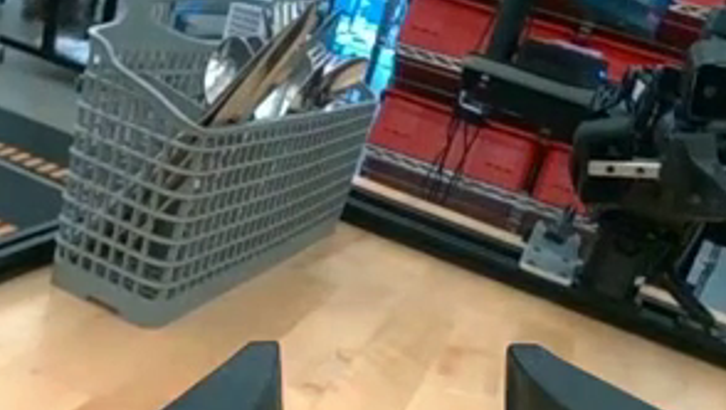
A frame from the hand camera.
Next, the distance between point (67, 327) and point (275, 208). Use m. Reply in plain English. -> About 0.186 m.
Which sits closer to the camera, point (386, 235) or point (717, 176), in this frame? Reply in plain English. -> Looks like point (717, 176).
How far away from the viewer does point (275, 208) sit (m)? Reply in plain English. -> The depth is 0.590 m.
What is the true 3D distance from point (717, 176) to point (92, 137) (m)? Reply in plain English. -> roughly 0.389 m
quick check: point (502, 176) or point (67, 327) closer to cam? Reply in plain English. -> Point (67, 327) is closest.
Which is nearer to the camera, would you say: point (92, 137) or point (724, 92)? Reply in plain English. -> I'd say point (92, 137).
